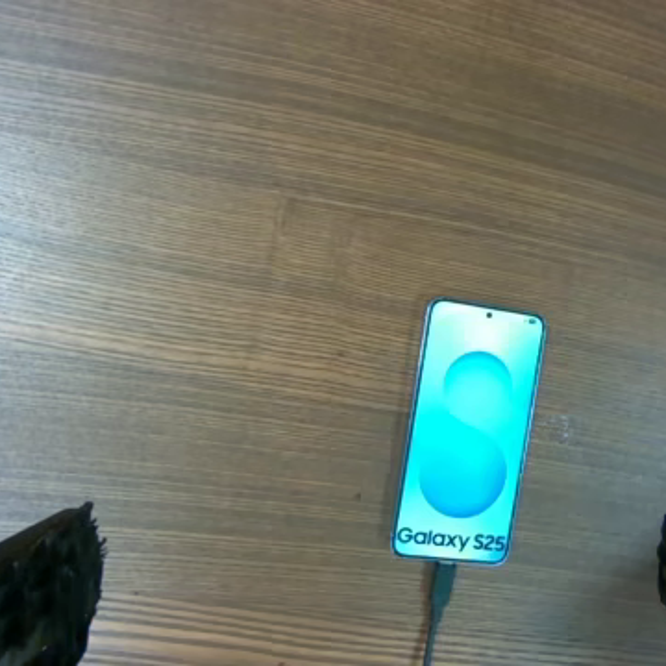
TCP approach distance the phone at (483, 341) - 9.1 inches
left/right shift for the phone - 2.0 inches to the right
